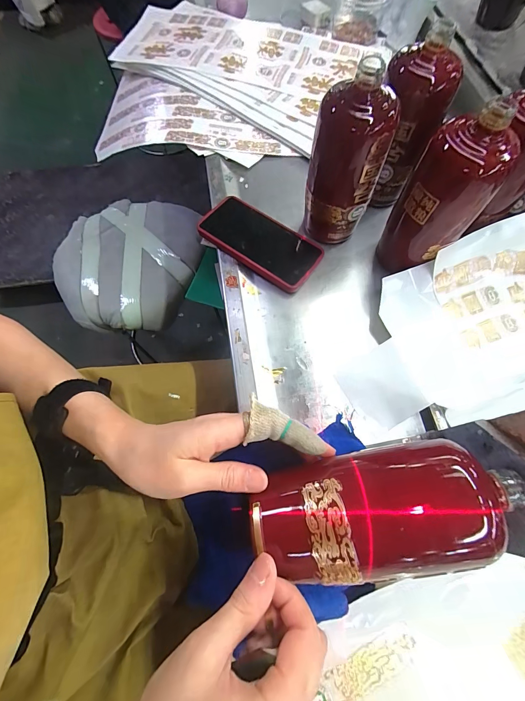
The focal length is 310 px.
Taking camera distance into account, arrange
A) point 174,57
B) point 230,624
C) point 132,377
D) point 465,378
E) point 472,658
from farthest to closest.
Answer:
1. point 174,57
2. point 132,377
3. point 465,378
4. point 472,658
5. point 230,624

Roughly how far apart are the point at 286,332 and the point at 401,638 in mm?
309

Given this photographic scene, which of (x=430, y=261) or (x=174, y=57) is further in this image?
(x=174, y=57)

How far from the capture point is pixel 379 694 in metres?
0.257

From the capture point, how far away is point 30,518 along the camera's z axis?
0.704 feet

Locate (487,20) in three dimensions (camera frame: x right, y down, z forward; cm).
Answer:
(46.6, -68.5, 65.3)

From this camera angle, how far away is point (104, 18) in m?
1.185

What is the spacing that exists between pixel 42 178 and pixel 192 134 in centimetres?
128.1

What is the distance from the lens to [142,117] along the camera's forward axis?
55.9 cm

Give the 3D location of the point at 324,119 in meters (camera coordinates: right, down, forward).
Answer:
(0.066, -0.243, 0.331)

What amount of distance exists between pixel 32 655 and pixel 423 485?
39.4 centimetres

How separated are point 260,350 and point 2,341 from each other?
0.257 meters

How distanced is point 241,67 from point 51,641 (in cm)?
87.7

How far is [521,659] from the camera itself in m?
0.265

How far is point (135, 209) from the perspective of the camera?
0.816m

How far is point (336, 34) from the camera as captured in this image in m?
0.688

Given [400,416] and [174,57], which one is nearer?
[400,416]

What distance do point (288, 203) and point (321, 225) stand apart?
97mm

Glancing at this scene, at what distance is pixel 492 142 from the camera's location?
28.2 centimetres

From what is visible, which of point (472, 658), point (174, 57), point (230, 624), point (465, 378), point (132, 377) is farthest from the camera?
point (174, 57)

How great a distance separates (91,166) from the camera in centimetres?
138.8

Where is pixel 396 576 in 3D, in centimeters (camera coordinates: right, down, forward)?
(9.0, 15.1, 21.1)
